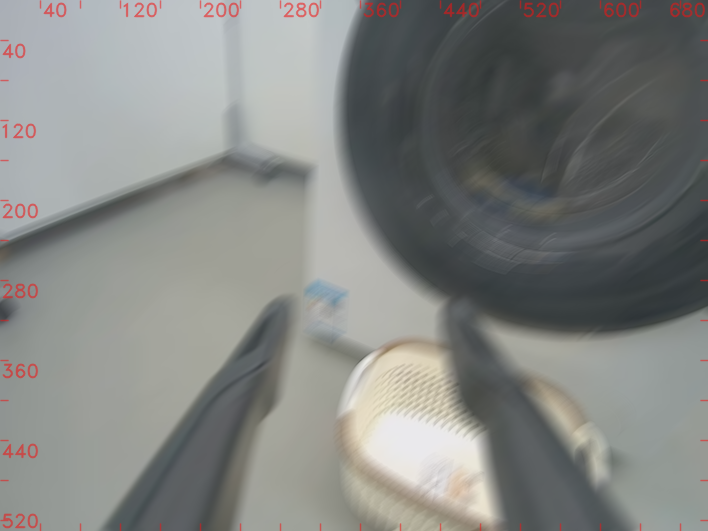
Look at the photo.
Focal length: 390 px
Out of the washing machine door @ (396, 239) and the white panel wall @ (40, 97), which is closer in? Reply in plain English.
Of the two, the washing machine door @ (396, 239) and the white panel wall @ (40, 97), the one nearest the camera is the washing machine door.
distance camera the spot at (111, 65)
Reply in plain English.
The camera is separated from the spot at (111, 65) by 93.8 centimetres.
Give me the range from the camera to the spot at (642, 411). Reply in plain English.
The depth of the spot at (642, 411) is 51.0 centimetres.
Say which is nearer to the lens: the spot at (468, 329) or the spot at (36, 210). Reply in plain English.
Depth-wise, of the spot at (468, 329) and the spot at (36, 210), the nearer is the spot at (468, 329).
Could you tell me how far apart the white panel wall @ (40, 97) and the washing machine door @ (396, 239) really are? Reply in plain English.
From the white panel wall @ (40, 97) to the washing machine door @ (396, 239) it is 87.6 centimetres.
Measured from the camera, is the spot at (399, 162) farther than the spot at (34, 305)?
No
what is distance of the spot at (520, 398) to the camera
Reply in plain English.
Looking through the camera, the spot at (520, 398) is about 7.2 centimetres away.
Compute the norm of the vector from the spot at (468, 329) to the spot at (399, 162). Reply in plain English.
The distance from the spot at (468, 329) to the spot at (399, 162) is 42.6 centimetres.
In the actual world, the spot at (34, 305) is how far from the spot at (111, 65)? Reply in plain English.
Going straight from the spot at (34, 305) to the spot at (111, 65) covers 59.5 centimetres.
